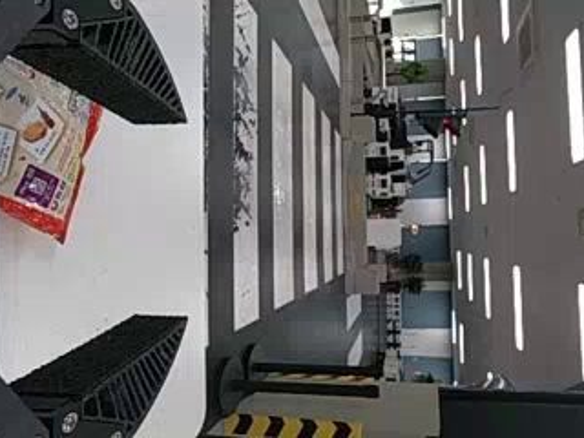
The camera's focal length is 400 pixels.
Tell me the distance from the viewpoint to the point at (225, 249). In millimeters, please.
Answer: 2395
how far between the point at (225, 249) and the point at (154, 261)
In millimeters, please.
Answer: 1874
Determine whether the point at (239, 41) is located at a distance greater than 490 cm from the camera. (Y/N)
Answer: N.
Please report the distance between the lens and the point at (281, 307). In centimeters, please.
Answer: 339.0
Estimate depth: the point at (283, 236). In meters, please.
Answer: 3.471
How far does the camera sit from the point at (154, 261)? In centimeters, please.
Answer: 53.7
